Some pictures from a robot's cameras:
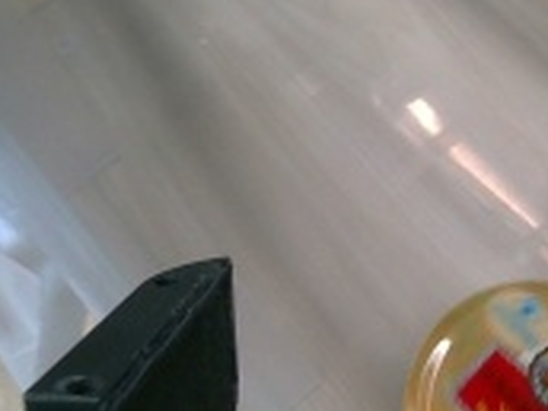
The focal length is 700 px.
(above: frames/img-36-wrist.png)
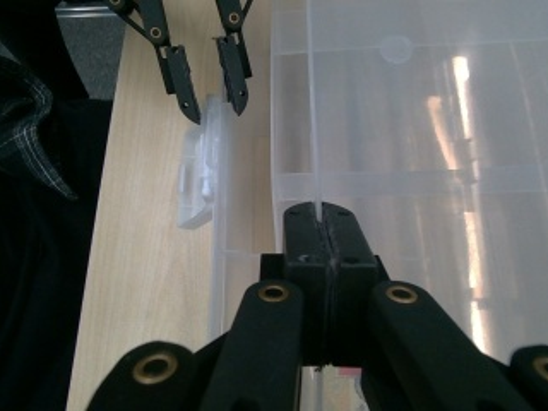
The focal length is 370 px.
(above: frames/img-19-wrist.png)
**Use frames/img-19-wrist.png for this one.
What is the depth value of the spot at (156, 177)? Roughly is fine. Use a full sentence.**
The depth of the spot at (156, 177) is 31 cm.

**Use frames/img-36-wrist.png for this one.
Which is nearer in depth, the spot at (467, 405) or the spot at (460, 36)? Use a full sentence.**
Depth-wise, of the spot at (467, 405) and the spot at (460, 36), the nearer is the spot at (467, 405).

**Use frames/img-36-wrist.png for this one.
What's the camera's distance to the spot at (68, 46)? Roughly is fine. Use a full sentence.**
Along the camera's viewing axis, the spot at (68, 46) is 32 cm out.

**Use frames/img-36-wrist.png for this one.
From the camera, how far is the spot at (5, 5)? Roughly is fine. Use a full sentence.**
From the lens, the spot at (5, 5) is about 34 cm away.

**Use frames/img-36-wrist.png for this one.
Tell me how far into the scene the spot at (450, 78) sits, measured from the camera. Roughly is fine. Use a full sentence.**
The spot at (450, 78) lies at roughly 26 cm from the camera.

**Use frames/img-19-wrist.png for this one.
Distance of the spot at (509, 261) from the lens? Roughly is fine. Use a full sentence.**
In camera coordinates, the spot at (509, 261) has a depth of 25 cm.

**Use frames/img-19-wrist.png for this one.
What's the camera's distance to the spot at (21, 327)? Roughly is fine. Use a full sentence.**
The picture puts the spot at (21, 327) at a depth of 33 cm.

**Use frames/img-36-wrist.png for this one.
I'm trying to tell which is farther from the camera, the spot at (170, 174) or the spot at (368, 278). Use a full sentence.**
Of the spot at (170, 174) and the spot at (368, 278), the more distant from the viewpoint is the spot at (170, 174).

